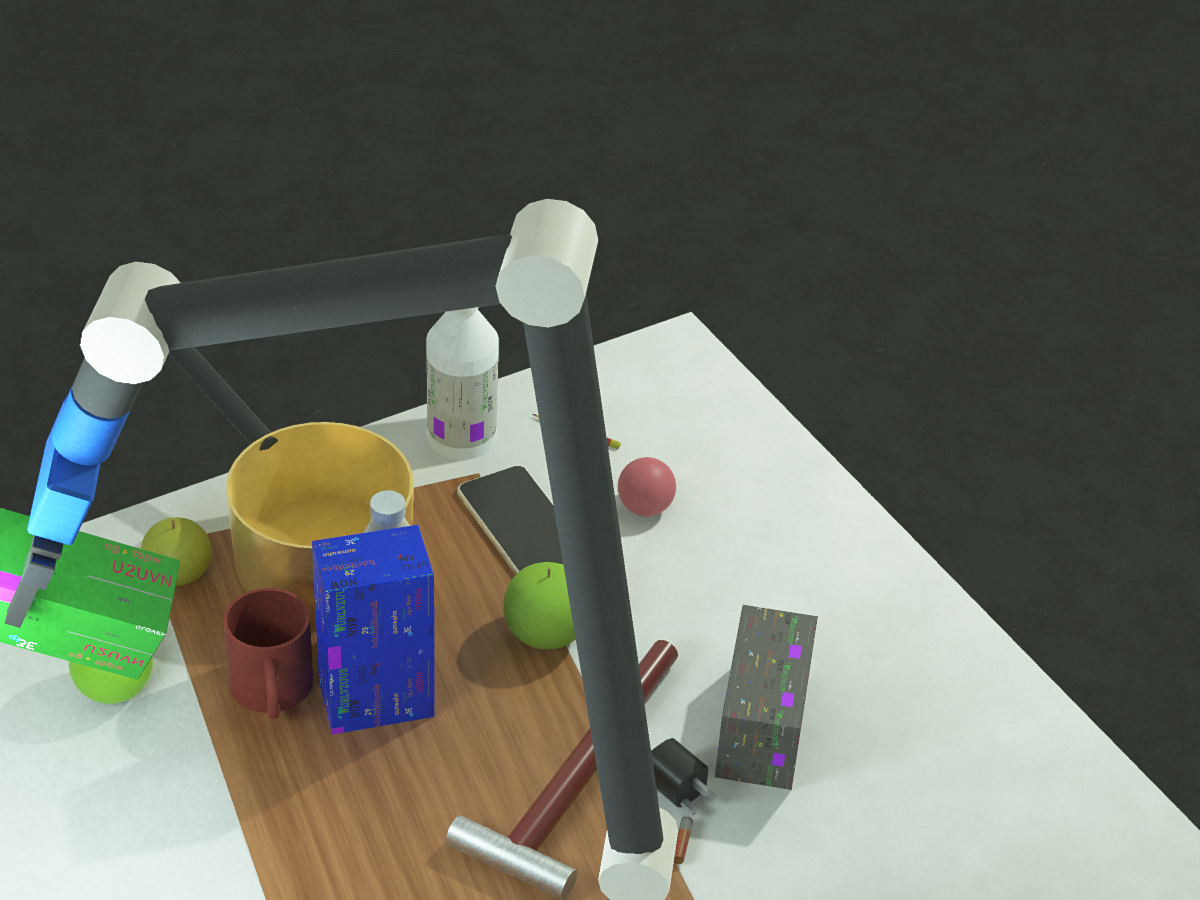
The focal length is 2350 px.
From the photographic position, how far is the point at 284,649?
6.596ft

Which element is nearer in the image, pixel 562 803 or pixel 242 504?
pixel 562 803

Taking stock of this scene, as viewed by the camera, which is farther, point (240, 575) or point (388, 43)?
point (388, 43)

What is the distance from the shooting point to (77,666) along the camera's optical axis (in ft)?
6.636

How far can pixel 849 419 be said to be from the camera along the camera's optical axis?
3700 mm

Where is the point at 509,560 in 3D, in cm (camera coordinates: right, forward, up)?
(-8.5, 220.2, -10.4)

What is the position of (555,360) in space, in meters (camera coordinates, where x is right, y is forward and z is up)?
(-0.027, 1.438, 0.055)

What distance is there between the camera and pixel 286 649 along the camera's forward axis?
2.012 metres

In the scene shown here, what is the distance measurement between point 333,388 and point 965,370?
101.8cm

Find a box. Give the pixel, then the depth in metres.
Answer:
[375, 628], 1.968 metres

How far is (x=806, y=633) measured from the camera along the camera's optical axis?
2.050m

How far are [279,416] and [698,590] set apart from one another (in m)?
1.576

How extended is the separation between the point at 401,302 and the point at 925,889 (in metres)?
0.794

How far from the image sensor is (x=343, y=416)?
3.652 m

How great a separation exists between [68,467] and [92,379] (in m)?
0.078

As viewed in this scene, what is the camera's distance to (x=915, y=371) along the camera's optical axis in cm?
379.6

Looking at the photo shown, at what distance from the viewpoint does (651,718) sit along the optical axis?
2074mm

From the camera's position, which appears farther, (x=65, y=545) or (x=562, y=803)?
(x=562, y=803)

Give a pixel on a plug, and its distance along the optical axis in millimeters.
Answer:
(680,775), 1976 millimeters
